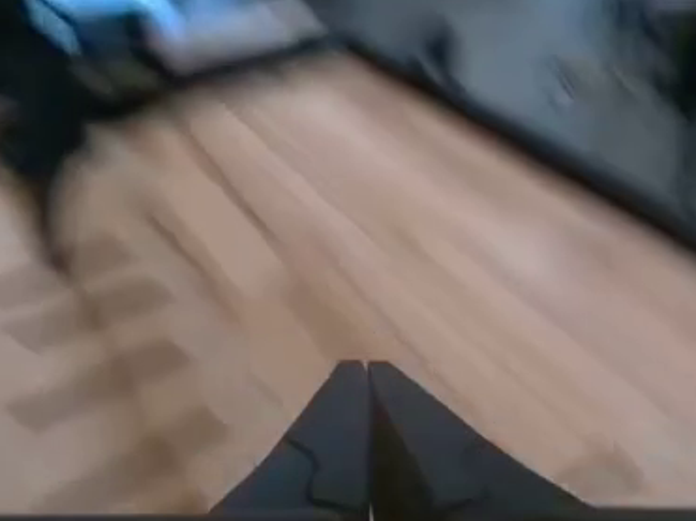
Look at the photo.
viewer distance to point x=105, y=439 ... 343 mm
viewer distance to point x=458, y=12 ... 3207 mm
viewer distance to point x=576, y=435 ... 349 mm
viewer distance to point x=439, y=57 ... 694 mm
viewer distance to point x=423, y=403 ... 87 mm
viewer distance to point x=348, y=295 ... 437 mm
